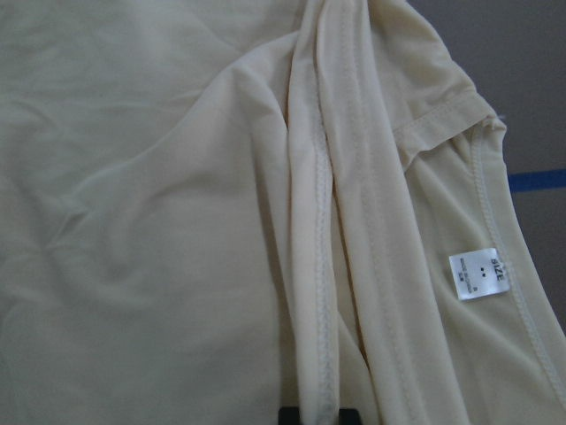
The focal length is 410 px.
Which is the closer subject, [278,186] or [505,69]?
[278,186]

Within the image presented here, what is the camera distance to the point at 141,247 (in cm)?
19.0

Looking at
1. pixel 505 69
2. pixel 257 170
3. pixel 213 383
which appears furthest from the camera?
pixel 505 69

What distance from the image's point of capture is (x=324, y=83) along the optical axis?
0.664ft

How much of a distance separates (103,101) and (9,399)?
140 millimetres

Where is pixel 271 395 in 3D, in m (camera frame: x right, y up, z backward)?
(-0.005, -0.076, -0.168)

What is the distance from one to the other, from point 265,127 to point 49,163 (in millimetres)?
109

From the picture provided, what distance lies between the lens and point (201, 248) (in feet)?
0.61

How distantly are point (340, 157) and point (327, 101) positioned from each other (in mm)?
30

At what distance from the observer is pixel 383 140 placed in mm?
194

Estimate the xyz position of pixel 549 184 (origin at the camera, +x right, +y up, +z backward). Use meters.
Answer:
(0.137, 0.014, -0.211)

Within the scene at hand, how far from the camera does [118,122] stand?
0.20 metres

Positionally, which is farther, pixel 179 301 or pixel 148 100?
pixel 148 100

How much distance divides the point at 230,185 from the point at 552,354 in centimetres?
16.1

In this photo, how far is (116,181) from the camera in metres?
0.19

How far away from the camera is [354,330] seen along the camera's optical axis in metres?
0.17

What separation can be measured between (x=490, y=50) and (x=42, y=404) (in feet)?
0.95

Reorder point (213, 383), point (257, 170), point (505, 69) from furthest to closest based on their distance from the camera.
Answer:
1. point (505, 69)
2. point (257, 170)
3. point (213, 383)

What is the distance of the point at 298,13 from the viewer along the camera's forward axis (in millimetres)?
224

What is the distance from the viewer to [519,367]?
0.574ft

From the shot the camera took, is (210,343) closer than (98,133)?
Yes

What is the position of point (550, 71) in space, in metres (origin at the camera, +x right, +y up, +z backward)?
(0.154, 0.081, -0.236)

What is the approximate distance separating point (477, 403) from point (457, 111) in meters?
0.14
